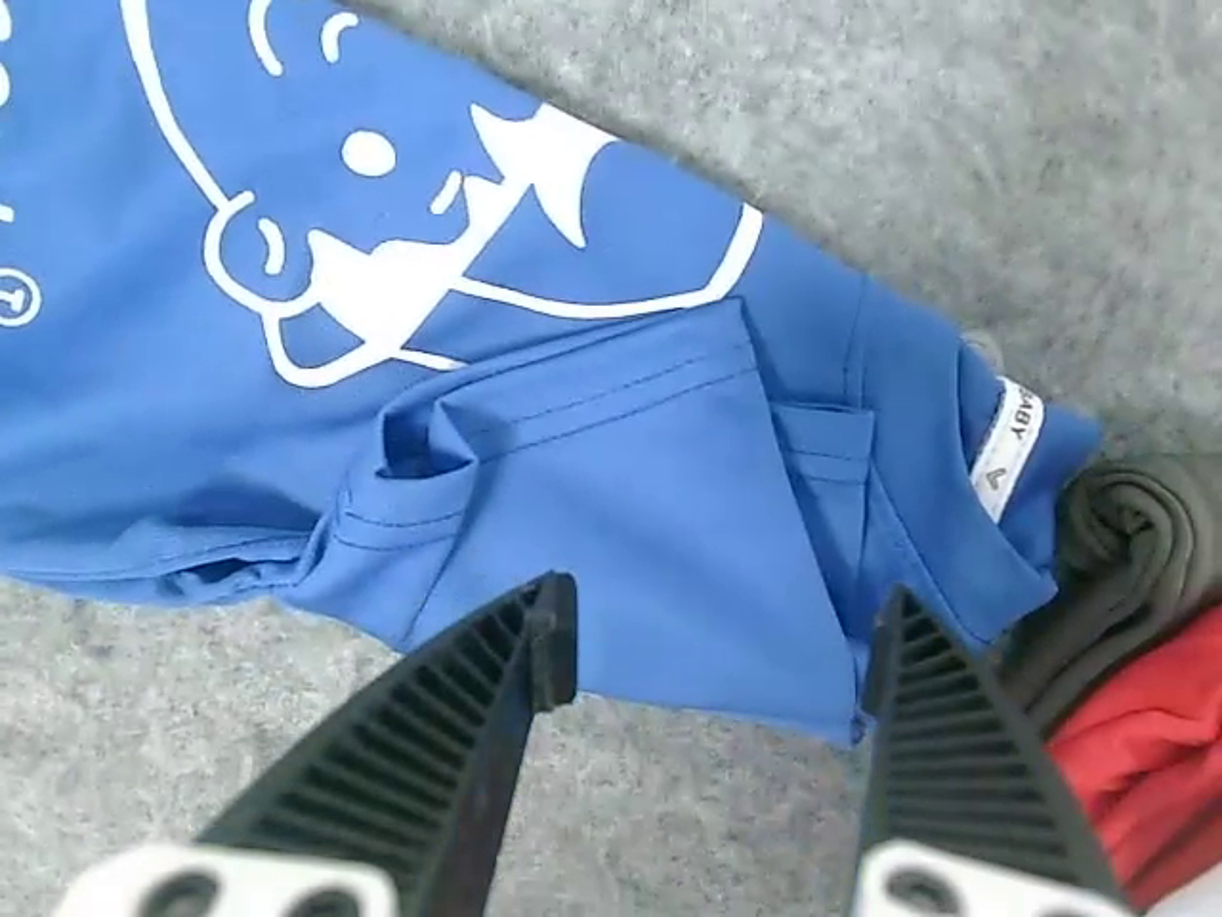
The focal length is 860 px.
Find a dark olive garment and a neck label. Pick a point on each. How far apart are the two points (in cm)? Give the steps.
Dark olive garment: at (1127, 545), depth ~ 19.0 cm
Neck label: at (1007, 444), depth ~ 19.8 cm
Difference across the image ~ 3.2 cm
Depth difference = 19.8 - 19.0 = 0.8 cm
Straight-line distance = sqrt(difference across the image**2 + depth difference**2) = sqrt(3.2**2 + 0.8**2) = 3.3 cm
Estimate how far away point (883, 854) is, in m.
0.077
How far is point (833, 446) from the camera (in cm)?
20.3
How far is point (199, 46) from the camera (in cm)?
18.5
